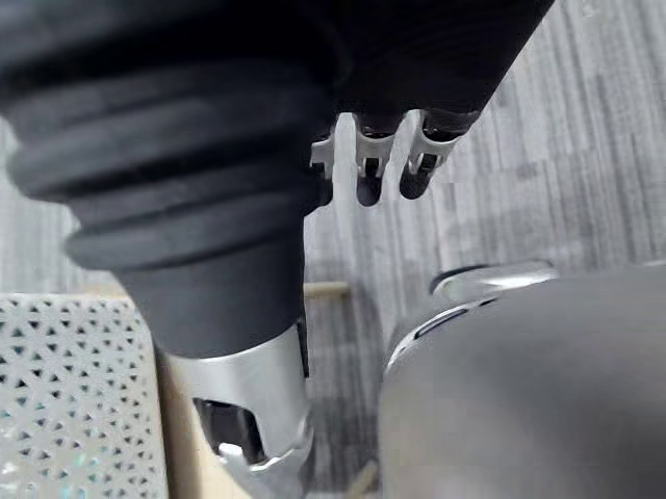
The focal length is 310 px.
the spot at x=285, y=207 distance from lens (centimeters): 5.4
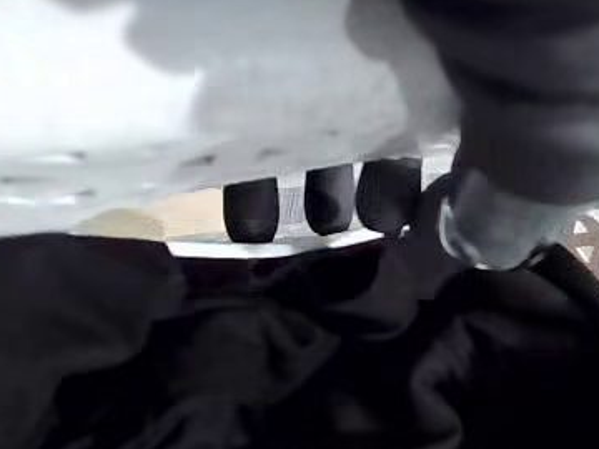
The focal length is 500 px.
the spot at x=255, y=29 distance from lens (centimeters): 6.0
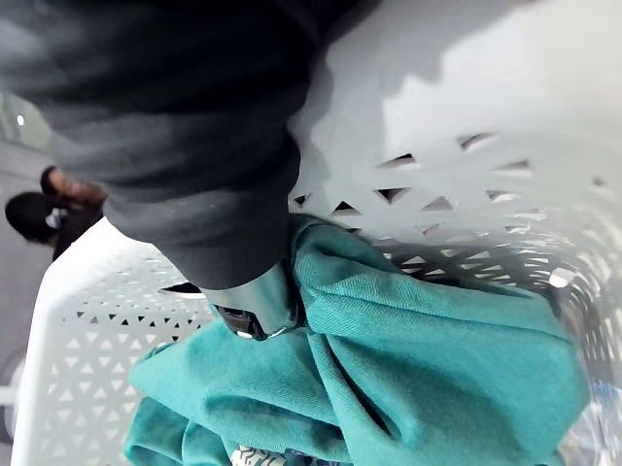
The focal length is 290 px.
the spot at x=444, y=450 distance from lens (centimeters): 7.9
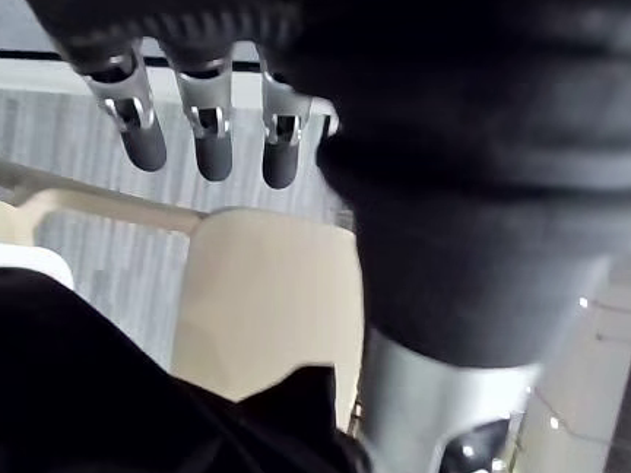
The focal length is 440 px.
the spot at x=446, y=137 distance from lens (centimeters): 5.5
